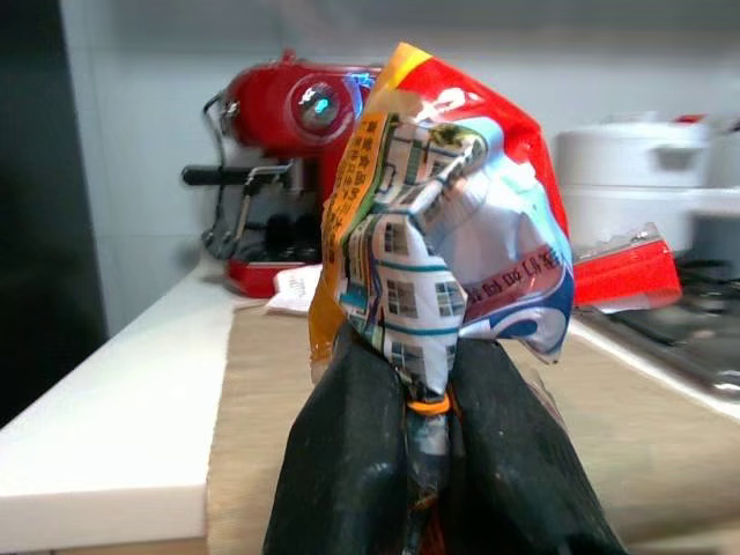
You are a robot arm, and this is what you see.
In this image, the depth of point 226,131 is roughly 570 mm.
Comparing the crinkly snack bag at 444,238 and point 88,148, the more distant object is point 88,148.
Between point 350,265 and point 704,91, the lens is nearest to point 350,265.
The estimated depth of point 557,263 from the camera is 71 mm.
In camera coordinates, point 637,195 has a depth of 594 mm.
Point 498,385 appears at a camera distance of 66 mm.
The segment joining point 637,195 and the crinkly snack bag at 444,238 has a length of 623 mm.
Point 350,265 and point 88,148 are 833 mm apart.
